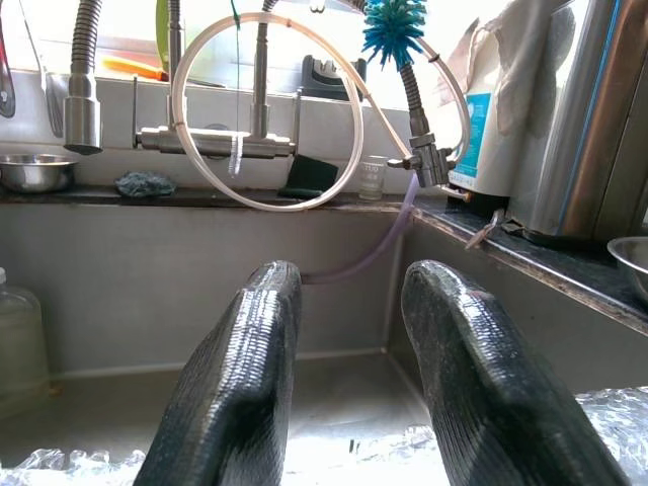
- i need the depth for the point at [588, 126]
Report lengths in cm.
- 38.3 centimeters.
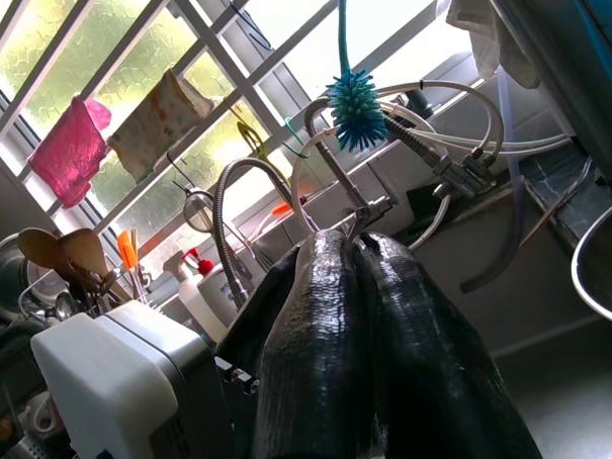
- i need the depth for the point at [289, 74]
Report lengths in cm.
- 71.6 centimeters.
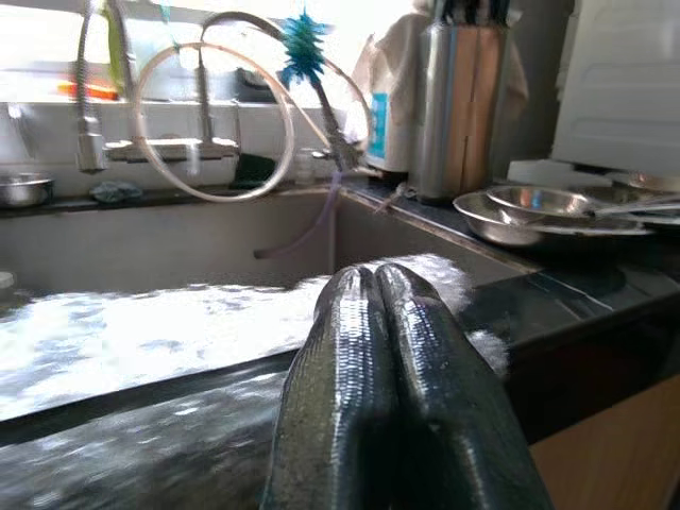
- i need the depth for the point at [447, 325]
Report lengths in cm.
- 6.9 centimeters.
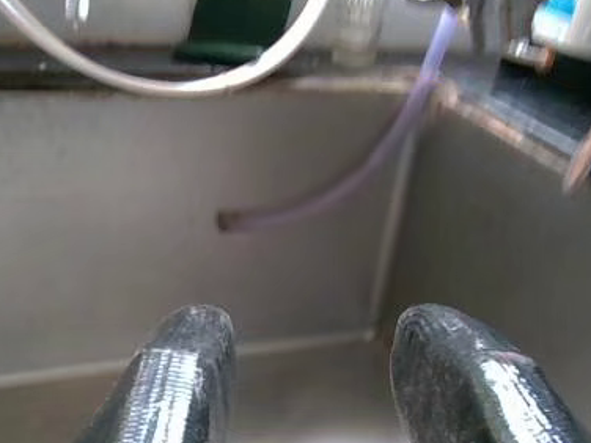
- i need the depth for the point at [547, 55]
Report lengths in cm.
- 43.6 centimeters.
